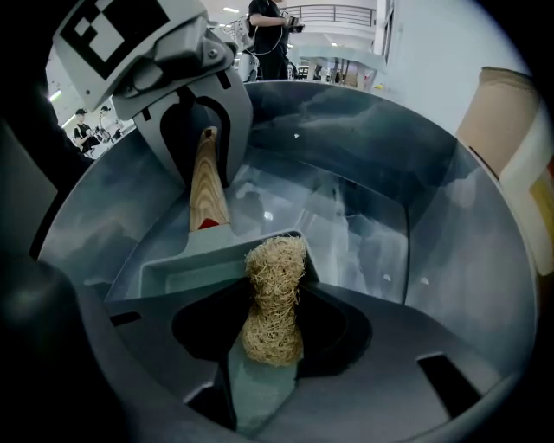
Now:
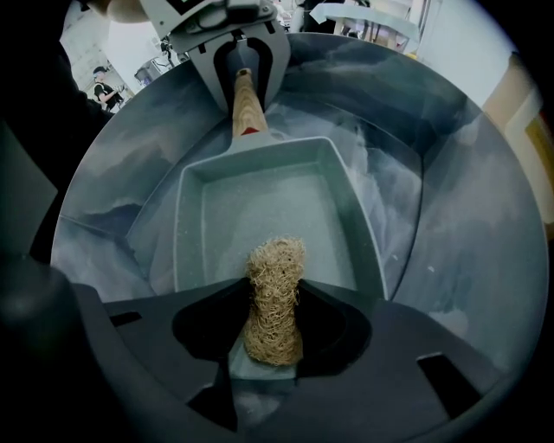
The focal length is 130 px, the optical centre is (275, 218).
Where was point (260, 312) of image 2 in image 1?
on the gripper
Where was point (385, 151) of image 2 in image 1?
[367, 215]
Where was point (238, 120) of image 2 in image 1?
[195, 209]
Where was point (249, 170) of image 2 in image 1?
[213, 265]
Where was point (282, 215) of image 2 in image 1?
hidden
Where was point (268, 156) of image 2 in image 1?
[232, 254]
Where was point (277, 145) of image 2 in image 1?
[239, 246]
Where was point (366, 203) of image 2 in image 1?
hidden
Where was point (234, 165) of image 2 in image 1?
[195, 264]
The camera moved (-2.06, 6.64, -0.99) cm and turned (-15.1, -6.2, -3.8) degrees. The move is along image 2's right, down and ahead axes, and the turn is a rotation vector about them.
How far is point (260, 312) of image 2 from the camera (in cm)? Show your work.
In image 1: it moves with the camera, so can't triangulate
Depth by eye ~ 7.9 cm
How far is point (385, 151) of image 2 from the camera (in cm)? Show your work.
In image 1: (367, 215)
Lens distortion: too large to triangulate
Depth by eye ~ 14.8 cm
